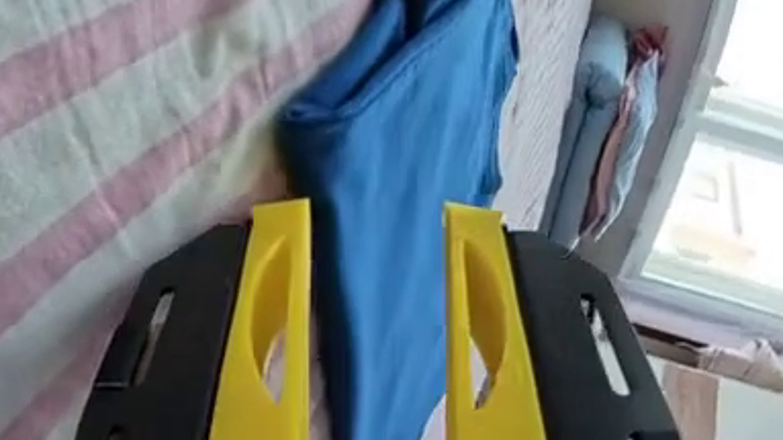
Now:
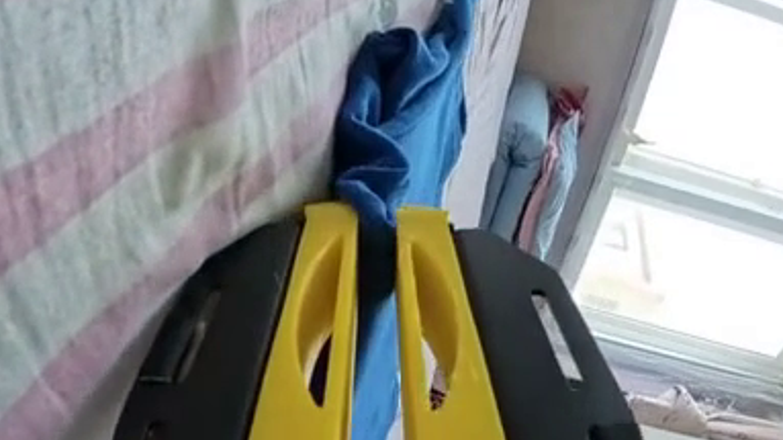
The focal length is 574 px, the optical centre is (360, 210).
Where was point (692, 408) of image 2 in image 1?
[773, 362]
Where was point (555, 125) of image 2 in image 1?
[633, 66]
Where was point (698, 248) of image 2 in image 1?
[782, 195]
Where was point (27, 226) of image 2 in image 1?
[83, 69]
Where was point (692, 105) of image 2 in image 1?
[774, 46]
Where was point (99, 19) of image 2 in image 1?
out of view
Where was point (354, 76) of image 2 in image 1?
out of view
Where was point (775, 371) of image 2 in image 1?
out of view
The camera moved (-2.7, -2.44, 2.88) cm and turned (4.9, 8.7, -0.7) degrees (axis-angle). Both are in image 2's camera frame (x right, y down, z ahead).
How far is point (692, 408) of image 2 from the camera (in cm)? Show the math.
Match in image 1: (773, 362)
Lens distortion: too large to triangulate
Estimated depth ≈ 244.9 cm
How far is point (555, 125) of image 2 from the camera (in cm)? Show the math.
Match in image 1: (633, 66)
Lens distortion: too large to triangulate
Estimated depth ≈ 183.8 cm
